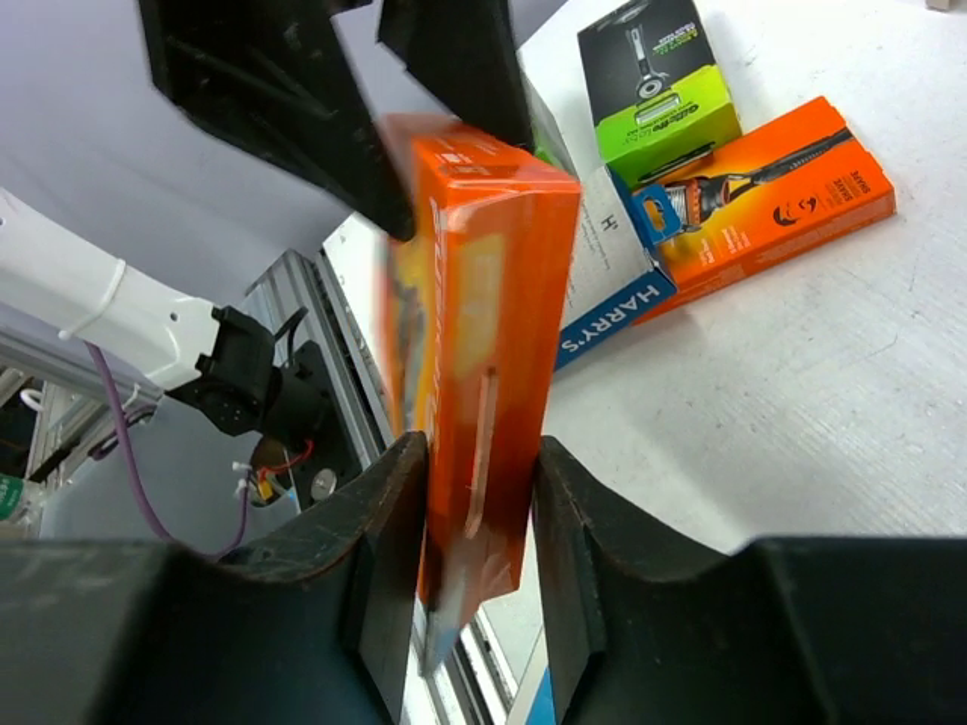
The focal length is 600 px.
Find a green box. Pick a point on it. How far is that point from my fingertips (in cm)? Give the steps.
Where the fingertips would meet: at (468, 435), depth ≈ 14.9 cm
Green box: at (662, 109), depth ≈ 43.8 cm
Ahead = object depth - fingertip depth = 43.8 - 14.9 = 28.9 cm
Right of the fingertips ≈ 13.8 cm
Down from the fingertips ≈ -20.5 cm
Distance = √(ahead² + right² + down²) = √(28.9² + 13.8² + (-20.5)²) = 38.0 cm
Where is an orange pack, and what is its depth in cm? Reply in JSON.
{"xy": [783, 189], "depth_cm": 38.3}
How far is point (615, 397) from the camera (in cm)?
41.3
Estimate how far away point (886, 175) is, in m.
0.373
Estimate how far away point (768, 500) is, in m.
0.328
